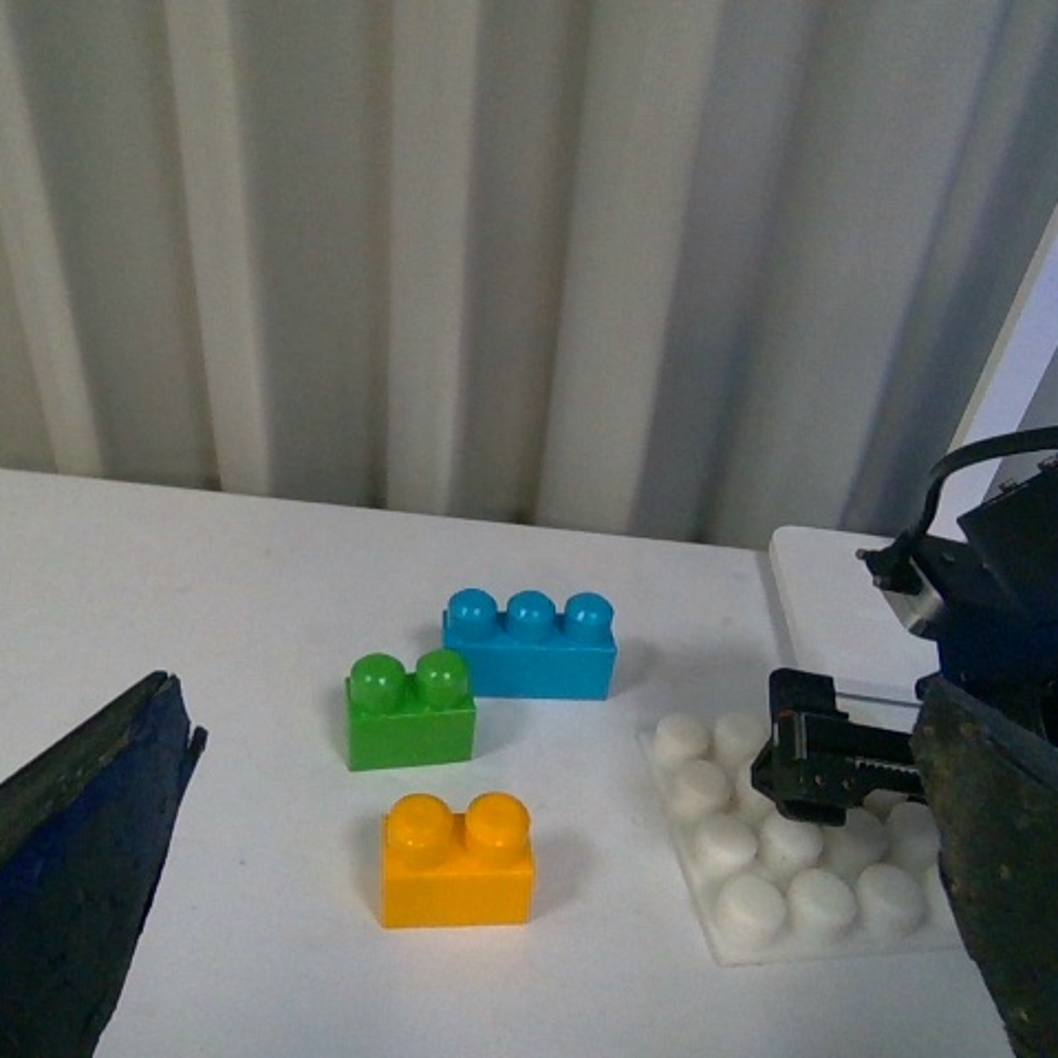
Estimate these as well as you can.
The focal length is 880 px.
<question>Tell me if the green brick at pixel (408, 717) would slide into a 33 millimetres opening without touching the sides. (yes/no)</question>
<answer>No</answer>
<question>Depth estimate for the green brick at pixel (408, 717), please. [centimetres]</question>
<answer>43.6 centimetres</answer>
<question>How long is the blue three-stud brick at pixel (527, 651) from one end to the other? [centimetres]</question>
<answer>9.6 centimetres</answer>
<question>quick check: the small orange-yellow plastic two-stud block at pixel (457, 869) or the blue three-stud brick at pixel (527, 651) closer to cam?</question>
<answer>The small orange-yellow plastic two-stud block</answer>
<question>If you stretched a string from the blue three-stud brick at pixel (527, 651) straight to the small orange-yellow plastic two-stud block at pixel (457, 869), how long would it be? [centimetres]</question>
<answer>14.8 centimetres</answer>
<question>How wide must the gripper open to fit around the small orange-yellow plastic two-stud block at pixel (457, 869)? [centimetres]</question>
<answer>6.3 centimetres</answer>
